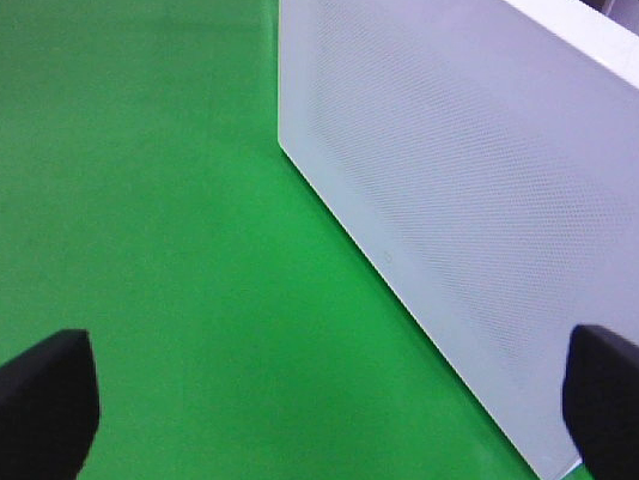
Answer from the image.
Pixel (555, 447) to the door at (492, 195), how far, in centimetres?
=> Close to 15.1 cm.
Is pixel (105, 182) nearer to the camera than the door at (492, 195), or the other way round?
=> The door at (492, 195) is closer to the camera.
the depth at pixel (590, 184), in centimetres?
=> Close to 24.5 cm.
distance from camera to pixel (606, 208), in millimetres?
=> It's about 243 mm away.
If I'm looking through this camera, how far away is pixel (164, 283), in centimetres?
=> 45.7 cm.
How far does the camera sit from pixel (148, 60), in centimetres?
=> Depth: 63.9 cm.
